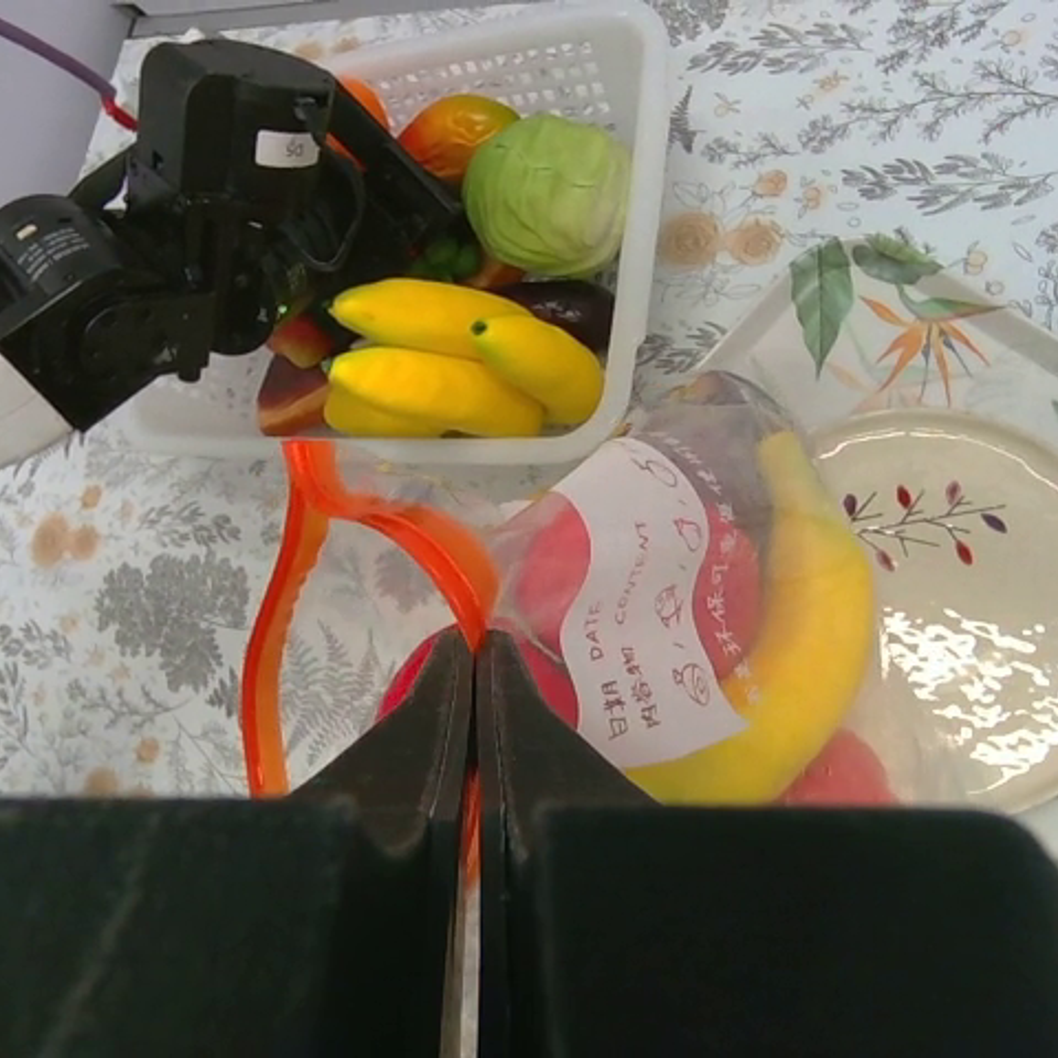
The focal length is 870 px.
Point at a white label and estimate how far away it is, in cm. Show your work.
Pixel: (276, 148)
Opposite edges: (256, 148), (318, 148)
Span in pixels = 318 - 256 = 62 px
Real span ~ 2.5 cm
Depth = focal length * real span / span in pixels = 870 * 2.5 / 62 = 35.1 cm
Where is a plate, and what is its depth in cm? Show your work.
Pixel: (1017, 589)
Opposite edges: (961, 413), (1048, 798)
Span in pixels = sqrt((1048 - 961)**2 + (798 - 413)**2) = 395 px
Real span ~ 19.0 cm
Depth = focal length * real span / span in pixels = 870 * 19.0 / 395 = 41.8 cm
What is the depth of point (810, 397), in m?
0.48
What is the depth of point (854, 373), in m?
0.48
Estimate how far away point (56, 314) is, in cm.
31.1
